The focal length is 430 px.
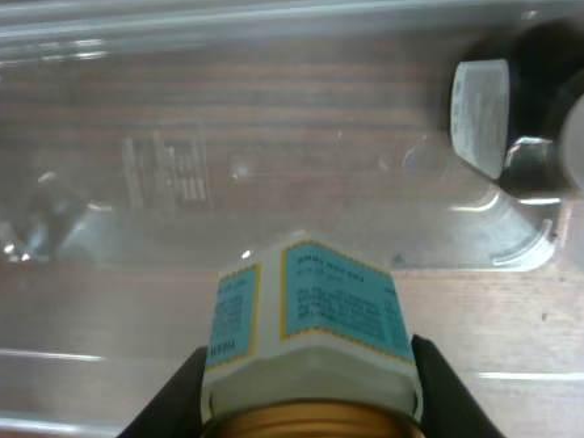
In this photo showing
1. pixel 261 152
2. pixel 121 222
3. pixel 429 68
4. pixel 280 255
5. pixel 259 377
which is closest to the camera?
pixel 259 377

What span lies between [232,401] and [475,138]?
0.124m

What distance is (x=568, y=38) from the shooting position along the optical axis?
116 millimetres

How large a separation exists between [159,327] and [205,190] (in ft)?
0.306

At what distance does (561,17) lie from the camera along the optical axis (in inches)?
6.68

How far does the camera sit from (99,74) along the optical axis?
0.202m

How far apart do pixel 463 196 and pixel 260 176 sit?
0.098 metres

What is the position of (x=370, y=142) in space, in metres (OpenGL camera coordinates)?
(0.036, 0.036, -0.198)

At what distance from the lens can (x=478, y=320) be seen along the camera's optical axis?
22.4 cm

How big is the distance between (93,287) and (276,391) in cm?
21.1

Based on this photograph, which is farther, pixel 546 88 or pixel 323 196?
pixel 323 196

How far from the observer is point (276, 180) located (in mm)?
210

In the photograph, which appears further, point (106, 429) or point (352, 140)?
point (106, 429)

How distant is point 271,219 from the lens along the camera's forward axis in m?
0.218

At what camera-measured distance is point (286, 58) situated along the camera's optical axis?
0.189 m

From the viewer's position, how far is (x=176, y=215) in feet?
0.735

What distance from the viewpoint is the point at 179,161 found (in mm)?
213

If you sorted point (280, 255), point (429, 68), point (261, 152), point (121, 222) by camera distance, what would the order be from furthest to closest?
point (121, 222) → point (261, 152) → point (429, 68) → point (280, 255)

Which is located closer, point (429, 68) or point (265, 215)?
point (429, 68)

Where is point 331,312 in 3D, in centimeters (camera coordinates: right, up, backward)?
(0.7, -1.8, -8.0)

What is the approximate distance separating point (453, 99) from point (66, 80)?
0.181m

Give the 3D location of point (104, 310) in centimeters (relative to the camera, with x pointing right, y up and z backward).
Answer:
(-11.2, -5.5, -25.3)

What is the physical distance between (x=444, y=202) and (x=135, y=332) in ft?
0.627
